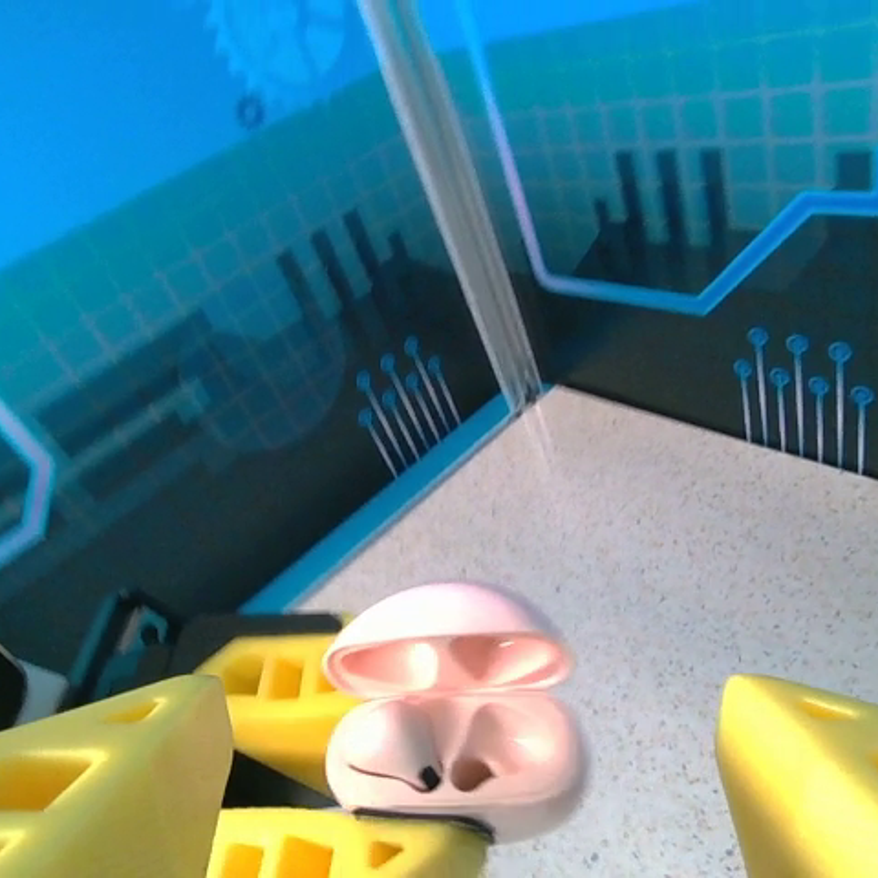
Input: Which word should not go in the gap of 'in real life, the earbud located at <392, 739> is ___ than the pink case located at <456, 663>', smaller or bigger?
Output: Bigger.
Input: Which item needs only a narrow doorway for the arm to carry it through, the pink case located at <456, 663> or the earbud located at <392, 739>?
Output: The earbud.
